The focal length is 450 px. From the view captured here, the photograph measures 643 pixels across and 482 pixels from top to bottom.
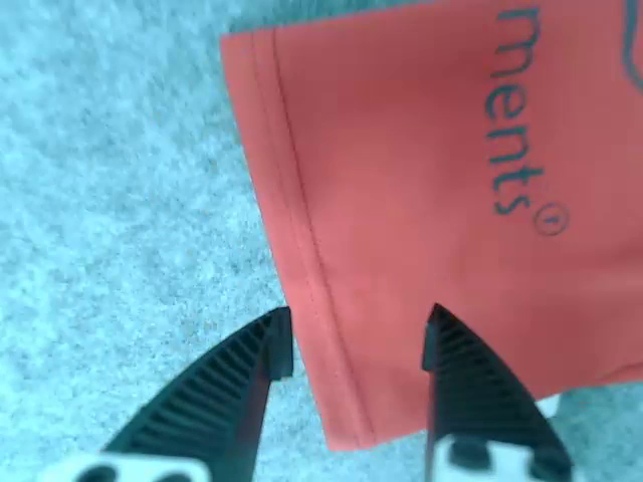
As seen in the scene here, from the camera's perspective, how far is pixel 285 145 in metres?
0.149

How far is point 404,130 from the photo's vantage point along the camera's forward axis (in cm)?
13.9

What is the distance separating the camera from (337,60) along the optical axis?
14.1 centimetres

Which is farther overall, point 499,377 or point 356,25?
point 356,25

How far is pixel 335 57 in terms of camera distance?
140 millimetres

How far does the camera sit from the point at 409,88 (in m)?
0.136

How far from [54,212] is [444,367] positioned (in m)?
0.140

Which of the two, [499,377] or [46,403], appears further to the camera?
[46,403]

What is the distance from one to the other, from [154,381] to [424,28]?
16.4 centimetres

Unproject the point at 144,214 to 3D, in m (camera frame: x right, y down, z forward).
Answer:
(-0.062, -0.010, 0.161)

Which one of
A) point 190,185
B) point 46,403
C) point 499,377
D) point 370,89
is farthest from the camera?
point 46,403

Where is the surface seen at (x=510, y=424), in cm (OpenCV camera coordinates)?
(3.5, 3.4, 8.4)

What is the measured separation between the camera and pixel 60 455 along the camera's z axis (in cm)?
20.1

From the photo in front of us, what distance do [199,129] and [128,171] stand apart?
0.029m

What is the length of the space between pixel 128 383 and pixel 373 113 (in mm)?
143

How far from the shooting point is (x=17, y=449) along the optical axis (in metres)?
0.200

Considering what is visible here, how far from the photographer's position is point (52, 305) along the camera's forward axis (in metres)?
0.174

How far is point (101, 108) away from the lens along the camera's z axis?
149 mm

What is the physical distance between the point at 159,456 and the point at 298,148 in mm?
100

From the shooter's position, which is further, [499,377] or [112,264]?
[112,264]

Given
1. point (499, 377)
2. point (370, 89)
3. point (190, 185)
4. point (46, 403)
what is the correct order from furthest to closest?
point (46, 403)
point (190, 185)
point (370, 89)
point (499, 377)

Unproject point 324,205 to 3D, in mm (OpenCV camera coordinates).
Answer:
(1, -13, 154)

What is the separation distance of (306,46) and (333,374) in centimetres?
11.7
